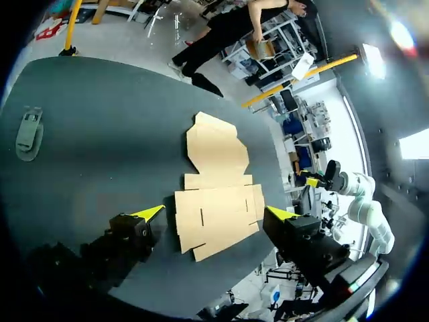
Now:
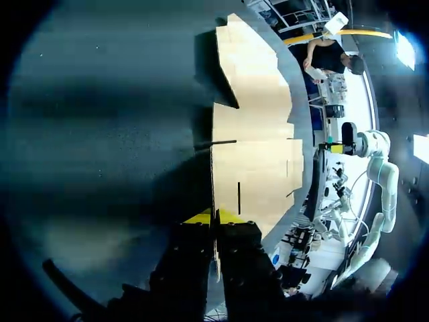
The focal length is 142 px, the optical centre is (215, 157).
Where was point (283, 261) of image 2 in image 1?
[287, 297]
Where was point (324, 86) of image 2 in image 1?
[308, 123]
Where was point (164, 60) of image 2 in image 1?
[143, 182]
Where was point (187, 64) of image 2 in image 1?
[155, 182]
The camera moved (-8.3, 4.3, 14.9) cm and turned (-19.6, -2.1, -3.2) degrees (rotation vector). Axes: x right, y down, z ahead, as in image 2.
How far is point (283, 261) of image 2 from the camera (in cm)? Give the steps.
In image 1: (287, 297)
Lens distortion: too large to triangulate
Depth by eye ≈ 353.2 cm
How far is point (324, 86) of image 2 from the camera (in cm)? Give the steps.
In image 1: (308, 123)
Lens distortion: too large to triangulate
Depth by eye ≈ 280.9 cm
